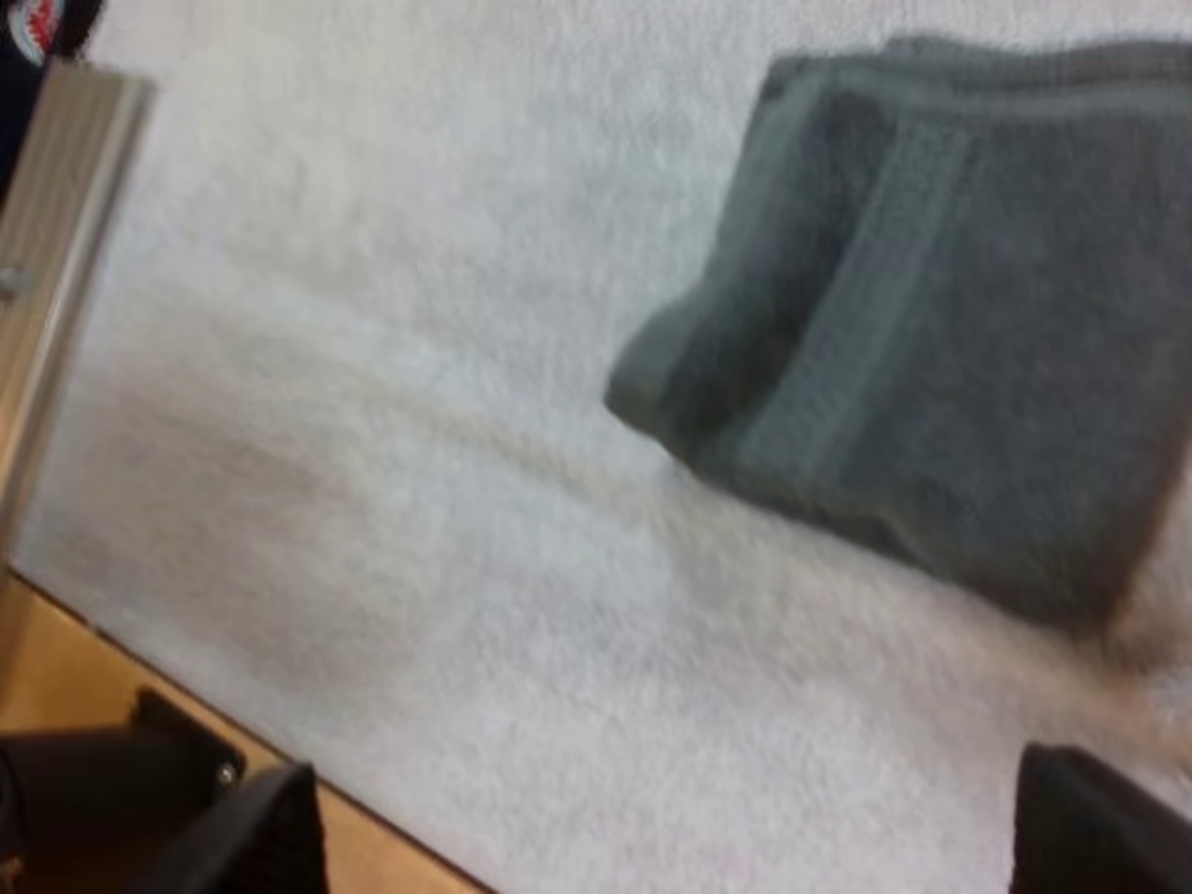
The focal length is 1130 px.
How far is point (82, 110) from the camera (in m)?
0.63
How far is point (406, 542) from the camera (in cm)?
49.5
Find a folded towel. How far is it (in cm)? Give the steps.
Pixel: (930, 317)
Endpoints: (847, 537), (1053, 52)
Apparent size = sqrt((1053 - 847)^2 + (537 - 52)^2) = 527 px
Physical size: about 16.6 cm
Distance = focal length * physical size / apparent size = 1130 * 16.6 / 527 = 35.6 cm
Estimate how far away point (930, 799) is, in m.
0.37
